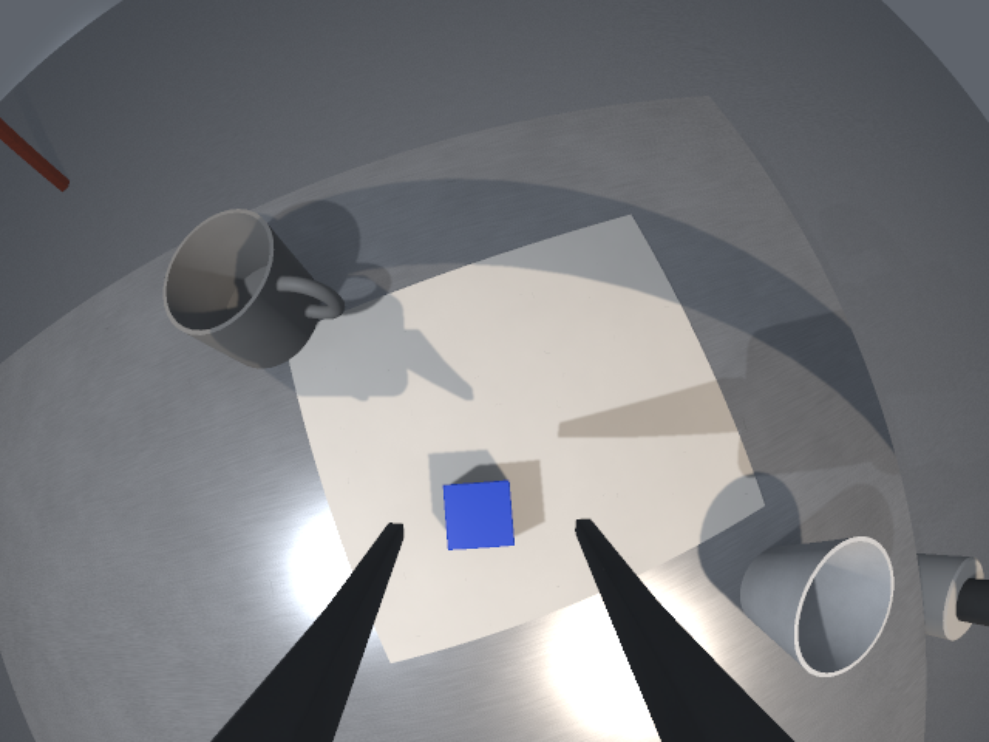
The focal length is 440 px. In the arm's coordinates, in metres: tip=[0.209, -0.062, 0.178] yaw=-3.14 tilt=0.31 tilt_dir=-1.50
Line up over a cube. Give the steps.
Cube: at (478, 515)
Where the gripper would land: (493, 511)
Error right in the image ≈ -0.009 m
Error up in the image ≈ -0.002 m
Image right, in the arm's axes = (cos(yaw), sin(yaw)) = (cos(-3.14), sin(-3.14)) = (-1.000, -0.002)
Image up, in the arm's axes = (-sin(yaw), cos(yaw)) = (0.002, -1.000)
Move = error right × image right + error up × image up = -0.009 × (-1.000, -0.002) + (-0.002) × (0.002, -1.000) = (0.009, 0.002) m
New position = tip + move = (0.209, -0.062) + (0.009, 0.002) = (0.218, -0.060) m
Distance to move = √(0.009² + 0.002²) = 0.009 m
Already lined up (within 0.02 m)? 0.009 < 0.02, so yes
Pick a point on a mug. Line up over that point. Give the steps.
Mug: at (232, 277)
Where the gripper would land: (493, 511)
Error right in the image ≈ -0.207 m
Error up in the image ≈ 0.171 m
Image right, in the arm's axes = (cos(yaw), sin(yaw)) = (cos(-3.14), sin(-3.14)) = (-1.000, -0.002)
Image up, in the arm's axes = (-sin(yaw), cos(yaw)) = (0.002, -1.000)
Move = error right × image right + error up × image up = -0.207 × (-1.000, -0.002) + 0.171 × (0.002, -1.000) = (0.207, -0.171) m
New position = tip + move = (0.209, -0.062) + (0.207, -0.171) = (0.416, -0.233) m
Distance to move = √(0.207² + (-0.171)²) = 0.268 m
Already lined up (within 0.02 m)? 0.268 ≥ 0.02, so no
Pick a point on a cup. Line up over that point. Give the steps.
Cup: at (830, 603)
Where the gripper would land: (493, 511)
Error right in the image ≈ 0.241 m
Error up in the image ≈ -0.095 m
Image right, in the arm's axes = (cos(yaw), sin(yaw)) = (cos(-3.14), sin(-3.14)) = (-1.000, -0.002)
Image up, in the arm's axes = (-sin(yaw), cos(yaw)) = (0.002, -1.000)
Move = error right × image right + error up × image up = 0.241 × (-1.000, -0.002) + (-0.095) × (0.002, -1.000) = (-0.241, 0.095) m
New position = tip + move = (0.209, -0.062) + (-0.241, 0.095) = (-0.032, 0.033) m
Distance to move = √((-0.241)² + 0.095²) = 0.259 m
Already lined up (within 0.02 m)? 0.259 ≥ 0.02, so no
